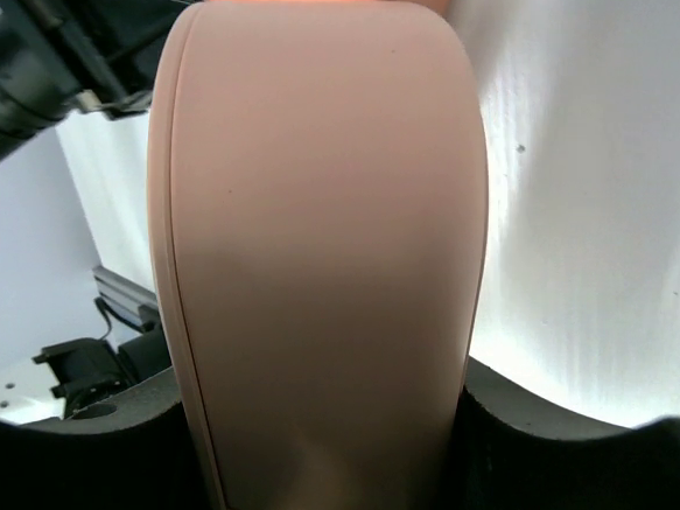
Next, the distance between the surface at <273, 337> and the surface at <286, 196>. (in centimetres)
Close to 2.3 centimetres.
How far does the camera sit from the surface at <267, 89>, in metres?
Maybe 0.072 metres.
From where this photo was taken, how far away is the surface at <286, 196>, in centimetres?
It's roughly 7.1 centimetres from the lens.
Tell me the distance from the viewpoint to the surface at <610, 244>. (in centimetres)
Maybe 17.7 centimetres.
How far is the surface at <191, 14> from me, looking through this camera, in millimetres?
Roughly 79 millimetres.
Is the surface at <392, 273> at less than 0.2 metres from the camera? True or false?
true
